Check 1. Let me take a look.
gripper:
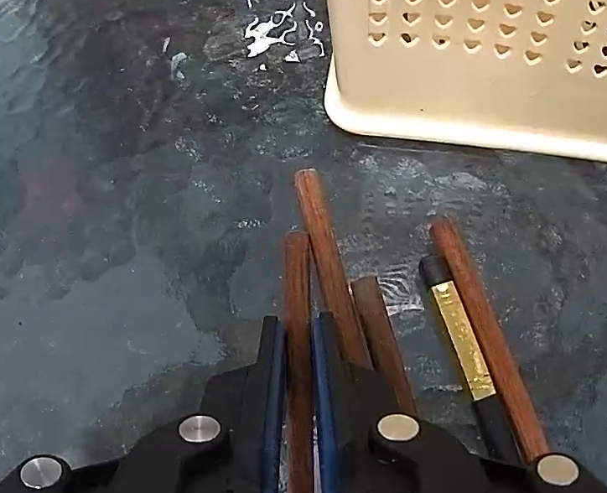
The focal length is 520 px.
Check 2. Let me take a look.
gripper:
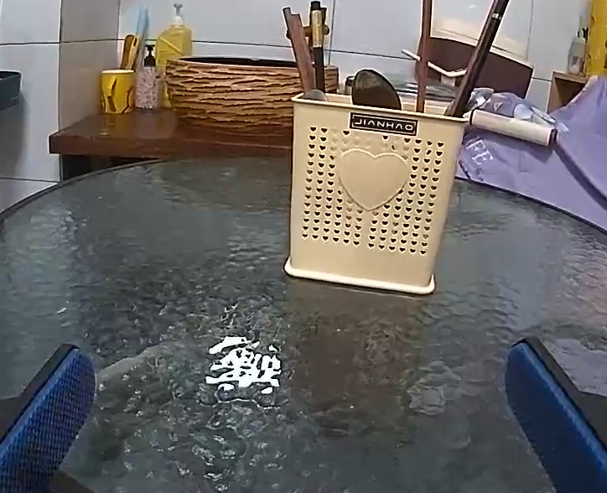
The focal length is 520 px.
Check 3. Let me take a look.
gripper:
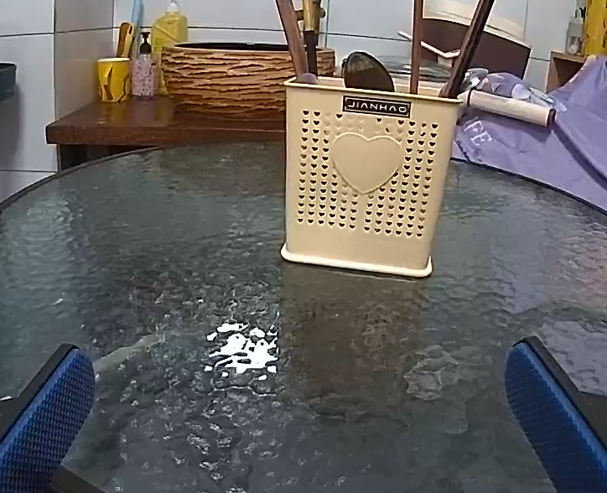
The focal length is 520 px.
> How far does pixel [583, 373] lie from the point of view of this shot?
316 millimetres
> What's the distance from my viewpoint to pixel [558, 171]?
887 millimetres
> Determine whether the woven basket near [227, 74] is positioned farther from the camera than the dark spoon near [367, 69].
Yes
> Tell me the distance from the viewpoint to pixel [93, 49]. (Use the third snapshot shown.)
1118 millimetres
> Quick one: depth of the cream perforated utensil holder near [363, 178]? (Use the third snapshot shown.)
409 millimetres
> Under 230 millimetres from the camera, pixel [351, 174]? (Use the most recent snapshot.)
No
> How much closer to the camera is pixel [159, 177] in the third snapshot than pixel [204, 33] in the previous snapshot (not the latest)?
637 millimetres
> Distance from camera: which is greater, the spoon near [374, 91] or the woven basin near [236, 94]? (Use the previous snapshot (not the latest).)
The woven basin
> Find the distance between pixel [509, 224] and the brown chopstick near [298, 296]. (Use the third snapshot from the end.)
67 millimetres
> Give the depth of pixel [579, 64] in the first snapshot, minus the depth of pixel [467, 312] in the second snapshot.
-295 millimetres
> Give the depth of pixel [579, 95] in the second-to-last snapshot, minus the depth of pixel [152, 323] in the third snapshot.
826 millimetres
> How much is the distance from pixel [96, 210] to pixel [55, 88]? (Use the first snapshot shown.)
72 millimetres
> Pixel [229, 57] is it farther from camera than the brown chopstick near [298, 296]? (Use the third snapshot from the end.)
Yes
